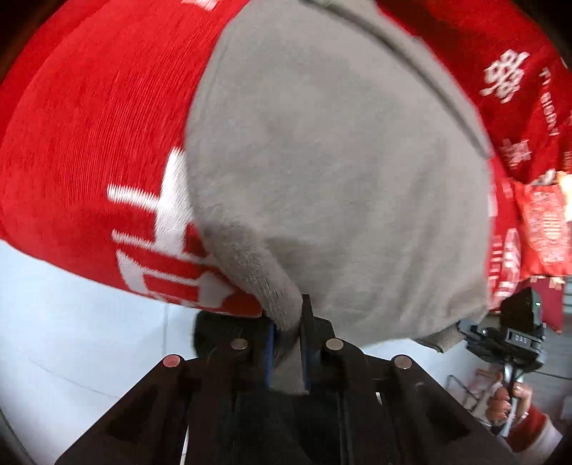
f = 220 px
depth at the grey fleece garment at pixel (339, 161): 138 mm
